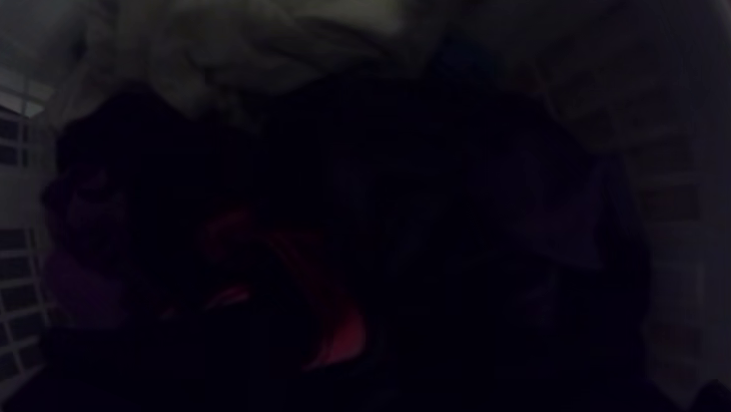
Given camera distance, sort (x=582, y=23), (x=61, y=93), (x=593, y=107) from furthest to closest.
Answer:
(x=61, y=93)
(x=593, y=107)
(x=582, y=23)

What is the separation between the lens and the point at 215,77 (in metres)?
0.177

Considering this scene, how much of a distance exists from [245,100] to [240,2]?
64mm

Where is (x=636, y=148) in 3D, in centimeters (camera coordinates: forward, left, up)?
(13.3, -13.8, 2.9)

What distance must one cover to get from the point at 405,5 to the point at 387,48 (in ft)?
0.106

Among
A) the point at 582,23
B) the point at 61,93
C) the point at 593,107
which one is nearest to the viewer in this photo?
the point at 582,23

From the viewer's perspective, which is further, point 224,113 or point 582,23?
point 224,113

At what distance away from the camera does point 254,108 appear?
0.603 feet

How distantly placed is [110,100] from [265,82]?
0.110 metres

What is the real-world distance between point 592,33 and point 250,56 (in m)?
0.185

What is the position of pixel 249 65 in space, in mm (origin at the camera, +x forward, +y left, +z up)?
(176, 64, 80)

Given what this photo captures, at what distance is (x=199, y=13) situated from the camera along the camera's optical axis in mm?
172

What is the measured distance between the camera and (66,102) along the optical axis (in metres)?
0.174

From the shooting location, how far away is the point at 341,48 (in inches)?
7.06

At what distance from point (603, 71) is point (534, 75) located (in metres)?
0.051

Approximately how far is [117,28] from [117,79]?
0.124ft

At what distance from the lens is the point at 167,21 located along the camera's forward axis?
171 millimetres

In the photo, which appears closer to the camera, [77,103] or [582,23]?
[582,23]

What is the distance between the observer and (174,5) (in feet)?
0.562

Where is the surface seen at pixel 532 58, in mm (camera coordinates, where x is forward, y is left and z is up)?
(177, -102, 88)

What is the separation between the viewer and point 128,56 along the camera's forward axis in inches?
6.78

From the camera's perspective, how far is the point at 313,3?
174mm

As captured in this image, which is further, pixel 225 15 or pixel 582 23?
pixel 225 15
